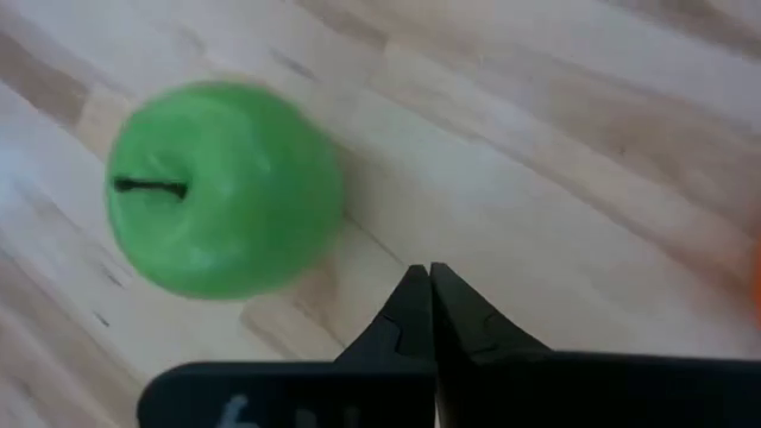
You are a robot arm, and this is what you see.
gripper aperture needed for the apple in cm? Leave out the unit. 7.9
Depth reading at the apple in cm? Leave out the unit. 11.3
